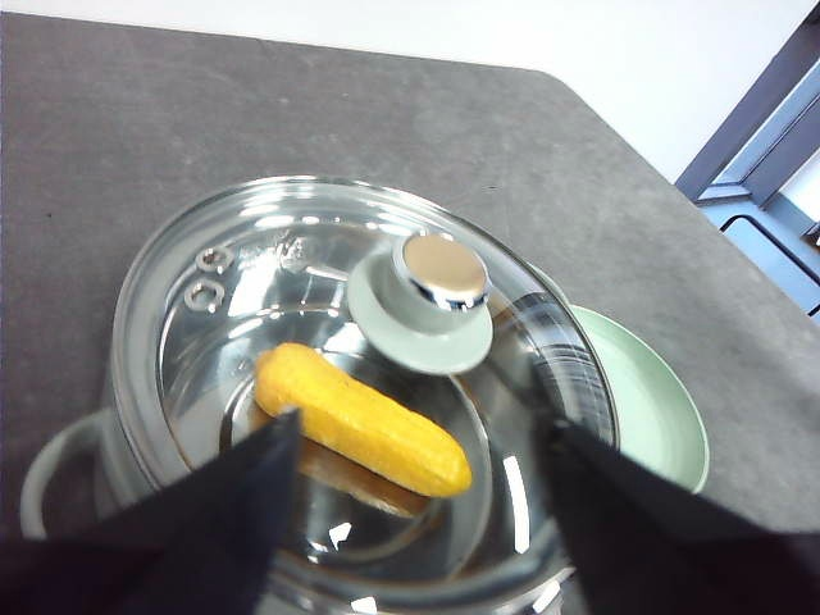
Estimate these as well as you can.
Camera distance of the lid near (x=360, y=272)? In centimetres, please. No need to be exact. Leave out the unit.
27

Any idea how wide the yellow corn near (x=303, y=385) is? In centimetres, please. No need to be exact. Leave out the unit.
4

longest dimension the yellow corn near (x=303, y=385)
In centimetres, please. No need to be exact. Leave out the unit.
13

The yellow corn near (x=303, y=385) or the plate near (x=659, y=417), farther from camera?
plate

